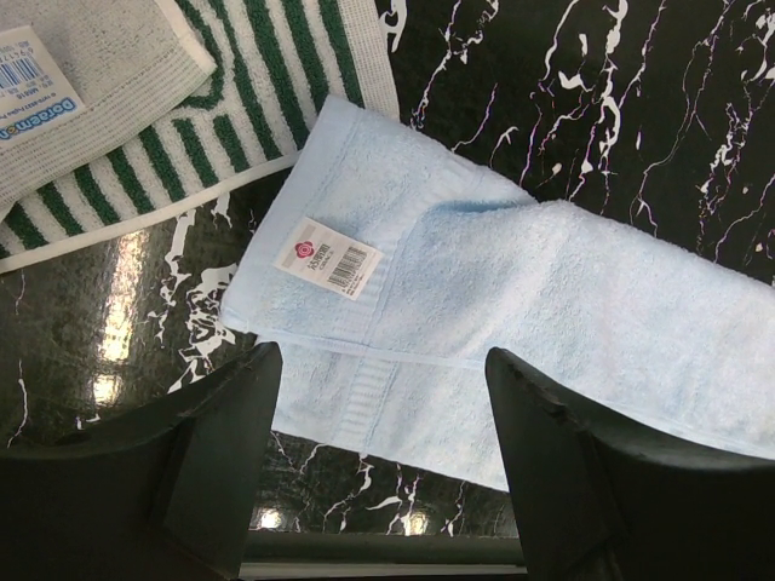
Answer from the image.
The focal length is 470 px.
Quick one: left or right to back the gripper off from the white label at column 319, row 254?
right
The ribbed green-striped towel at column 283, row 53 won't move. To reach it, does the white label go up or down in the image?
up
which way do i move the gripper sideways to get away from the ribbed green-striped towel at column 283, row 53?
right
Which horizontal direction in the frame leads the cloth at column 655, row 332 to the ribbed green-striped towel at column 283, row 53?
left
